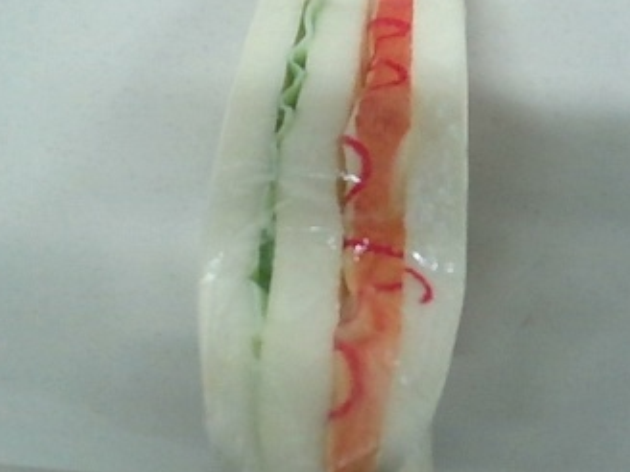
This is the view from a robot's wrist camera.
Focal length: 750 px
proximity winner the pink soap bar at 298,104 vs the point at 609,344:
Pink soap bar not found
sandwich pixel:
339,292
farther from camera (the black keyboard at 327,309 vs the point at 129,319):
Black keyboard not visible
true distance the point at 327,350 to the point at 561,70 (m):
0.116
